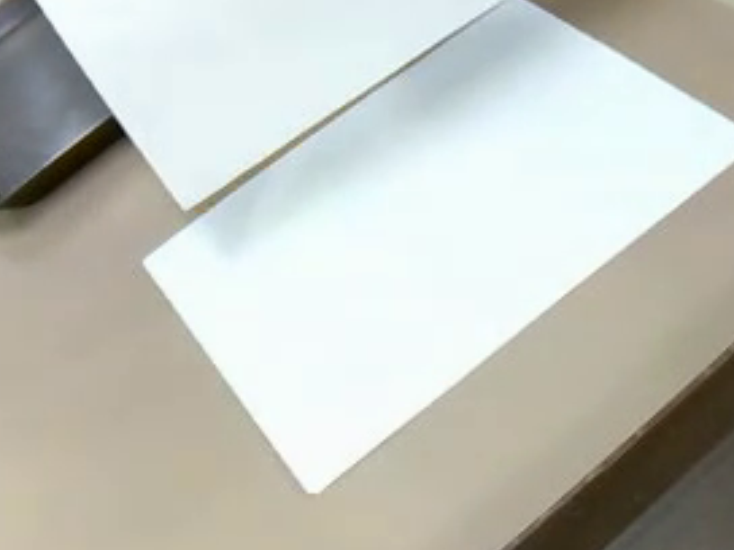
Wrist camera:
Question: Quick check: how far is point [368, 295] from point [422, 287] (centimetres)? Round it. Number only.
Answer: 3

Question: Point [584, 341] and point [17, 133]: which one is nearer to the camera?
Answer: point [584, 341]

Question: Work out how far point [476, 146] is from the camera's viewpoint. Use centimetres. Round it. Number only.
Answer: 55

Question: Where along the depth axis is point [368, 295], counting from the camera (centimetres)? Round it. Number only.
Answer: 51

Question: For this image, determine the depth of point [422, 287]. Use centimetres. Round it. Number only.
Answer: 50

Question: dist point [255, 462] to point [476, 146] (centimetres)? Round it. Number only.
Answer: 22

